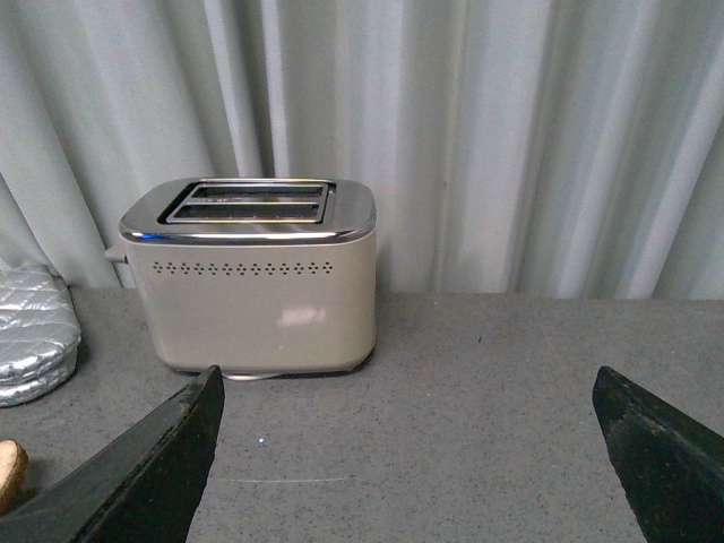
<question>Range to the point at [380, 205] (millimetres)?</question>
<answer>Around 625 millimetres</answer>
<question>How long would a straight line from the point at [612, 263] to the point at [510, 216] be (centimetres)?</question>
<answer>Around 18.7 centimetres</answer>
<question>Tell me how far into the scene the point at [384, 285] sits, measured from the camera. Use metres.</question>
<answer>Around 0.685 metres</answer>
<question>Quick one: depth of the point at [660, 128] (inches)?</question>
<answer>Around 21.9 inches</answer>
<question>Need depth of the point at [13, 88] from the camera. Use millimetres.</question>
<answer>Around 524 millimetres</answer>
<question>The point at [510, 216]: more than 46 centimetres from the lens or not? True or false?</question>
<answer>True</answer>
